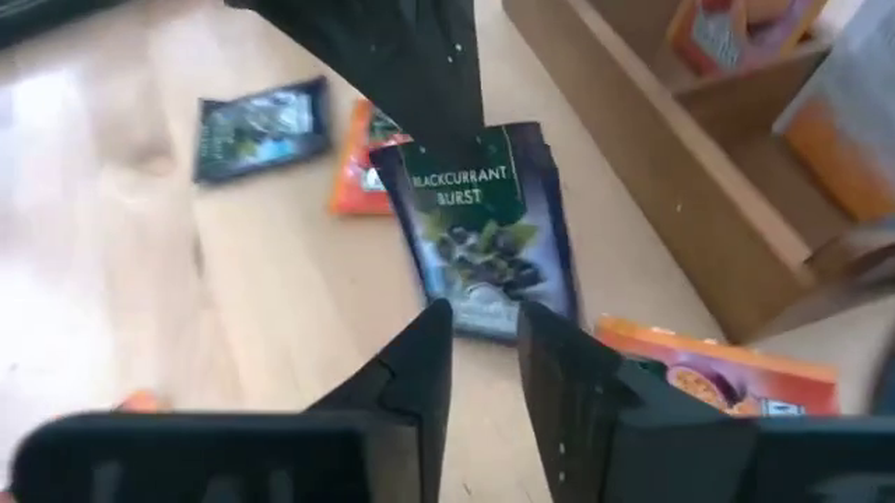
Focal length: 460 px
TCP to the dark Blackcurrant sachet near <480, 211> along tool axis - 38 millimetres
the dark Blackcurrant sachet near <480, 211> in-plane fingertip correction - 0 millimetres to the left / 18 millimetres up
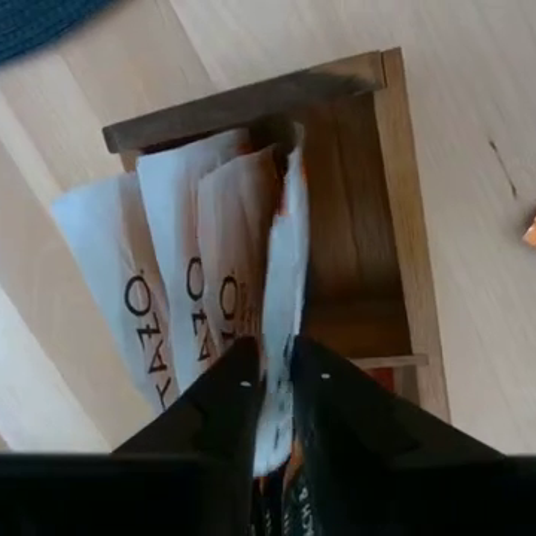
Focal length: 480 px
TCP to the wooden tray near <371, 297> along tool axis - 68 millimetres
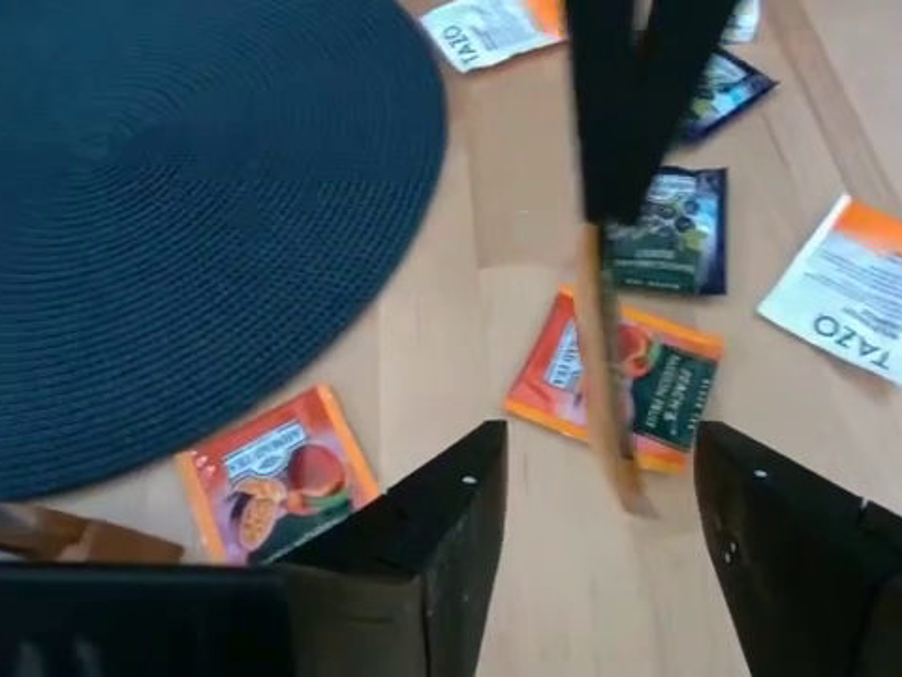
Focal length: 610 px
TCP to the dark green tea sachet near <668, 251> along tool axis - 182 millimetres
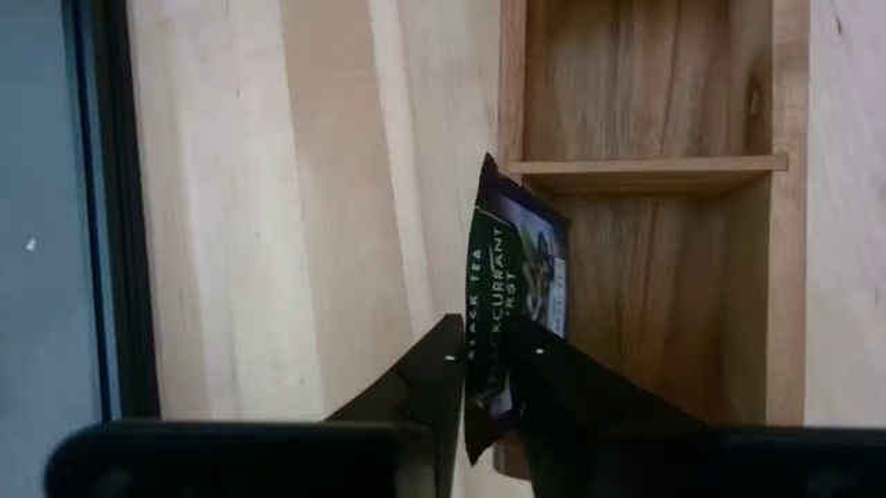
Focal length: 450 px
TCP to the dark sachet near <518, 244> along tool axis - 9 millimetres
